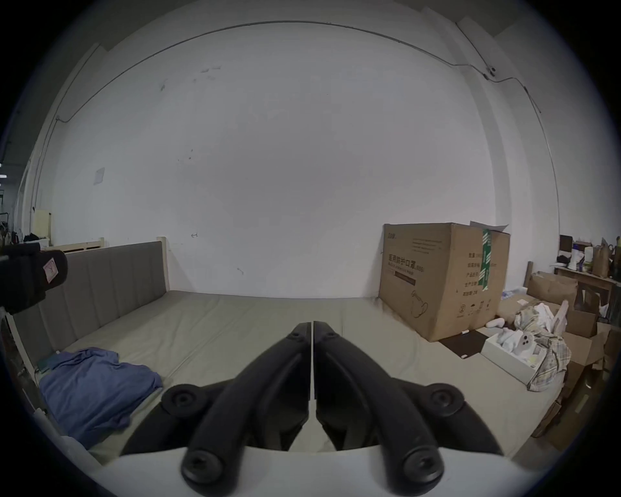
At which pixel can you see the green bed sheet, and how far away, in centimeters? Return JSON.
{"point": [234, 322], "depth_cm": 76}

Depth reading at point column 305, row 305 (centimeters)? Round it. Return JSON.
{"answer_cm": 102}

